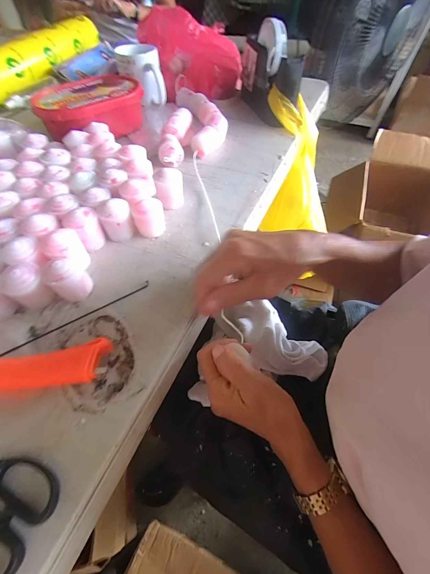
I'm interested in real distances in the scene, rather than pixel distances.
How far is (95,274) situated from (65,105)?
35.2cm

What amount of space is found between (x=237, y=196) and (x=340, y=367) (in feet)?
0.876

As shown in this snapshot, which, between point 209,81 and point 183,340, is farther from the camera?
point 209,81

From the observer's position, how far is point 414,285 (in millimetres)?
213

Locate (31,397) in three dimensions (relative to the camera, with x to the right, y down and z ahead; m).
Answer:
(-0.159, 0.095, 0.229)

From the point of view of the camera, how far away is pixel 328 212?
43.05 inches

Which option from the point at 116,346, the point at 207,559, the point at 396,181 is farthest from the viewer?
the point at 396,181

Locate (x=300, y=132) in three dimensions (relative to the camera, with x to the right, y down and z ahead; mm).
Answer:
(165, -298, 528)

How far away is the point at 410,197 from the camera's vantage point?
1.076 meters

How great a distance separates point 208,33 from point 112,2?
0.865 meters

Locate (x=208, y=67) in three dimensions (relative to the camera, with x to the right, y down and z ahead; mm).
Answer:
(-15, -435, 538)

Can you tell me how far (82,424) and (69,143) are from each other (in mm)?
413

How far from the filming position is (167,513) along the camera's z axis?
0.751 metres

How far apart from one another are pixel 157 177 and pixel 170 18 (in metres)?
0.468

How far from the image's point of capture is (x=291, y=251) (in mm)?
233

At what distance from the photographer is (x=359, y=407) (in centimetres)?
21.3

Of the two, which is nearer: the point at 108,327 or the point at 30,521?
the point at 30,521

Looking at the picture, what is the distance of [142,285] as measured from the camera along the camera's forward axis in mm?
302

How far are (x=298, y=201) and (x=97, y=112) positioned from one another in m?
0.482

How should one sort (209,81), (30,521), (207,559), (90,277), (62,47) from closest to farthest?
(30,521), (90,277), (209,81), (207,559), (62,47)

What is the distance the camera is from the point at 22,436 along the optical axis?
21.3 centimetres

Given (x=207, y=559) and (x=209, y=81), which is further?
(x=207, y=559)

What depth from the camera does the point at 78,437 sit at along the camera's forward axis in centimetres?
21.6
